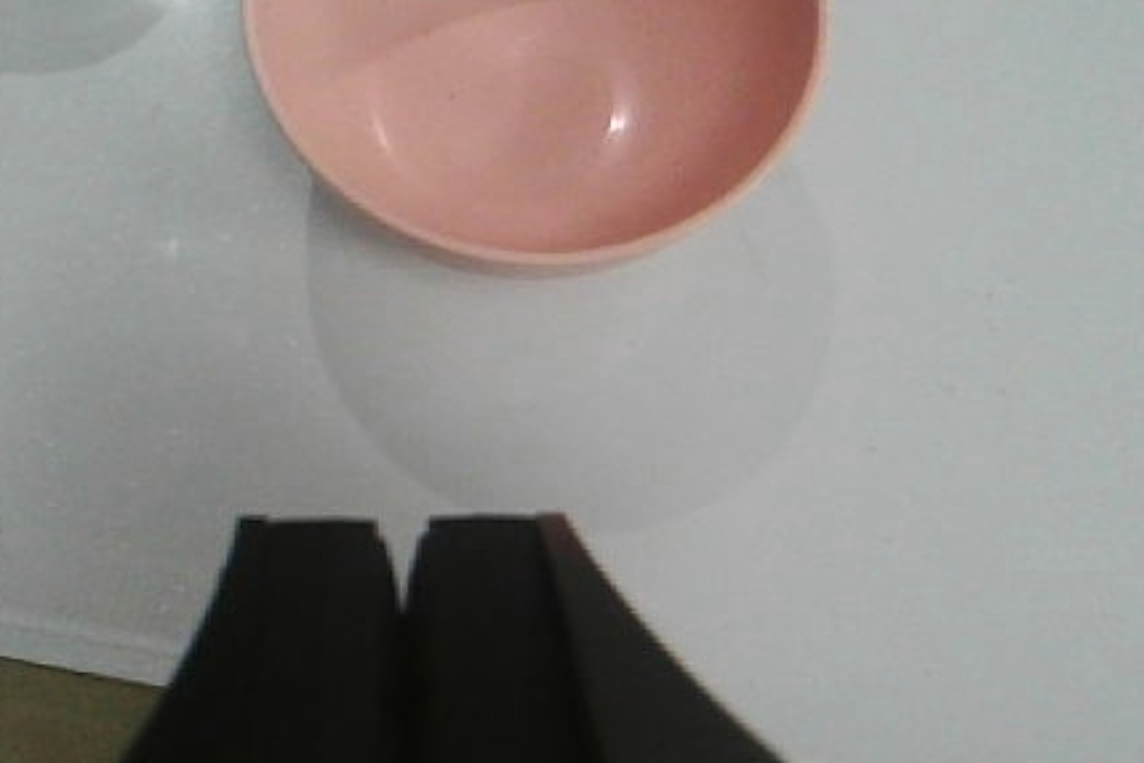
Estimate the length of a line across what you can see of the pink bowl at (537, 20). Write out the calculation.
Real size ≈ 13.6 cm
Edge pixels: (246, 10), (820, 10)
Apparent size = 820 - 246 = 574 px
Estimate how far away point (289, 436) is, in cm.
32.7
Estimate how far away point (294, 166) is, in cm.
35.4
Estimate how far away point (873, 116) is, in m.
0.360
